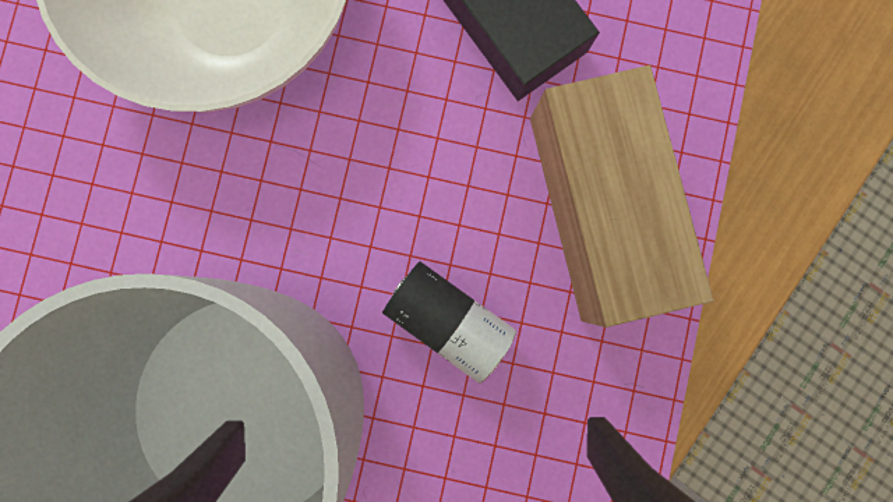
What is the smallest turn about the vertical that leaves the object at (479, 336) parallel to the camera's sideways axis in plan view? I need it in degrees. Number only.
36
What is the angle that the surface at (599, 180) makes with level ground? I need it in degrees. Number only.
0
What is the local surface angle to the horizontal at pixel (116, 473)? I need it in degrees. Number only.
85
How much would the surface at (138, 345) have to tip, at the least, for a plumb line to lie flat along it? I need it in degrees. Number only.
6
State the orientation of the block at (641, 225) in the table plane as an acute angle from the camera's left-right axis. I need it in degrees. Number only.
77
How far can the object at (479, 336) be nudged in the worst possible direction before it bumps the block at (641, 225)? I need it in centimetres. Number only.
3.7
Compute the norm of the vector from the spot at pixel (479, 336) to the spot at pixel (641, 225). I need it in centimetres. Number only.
9.2
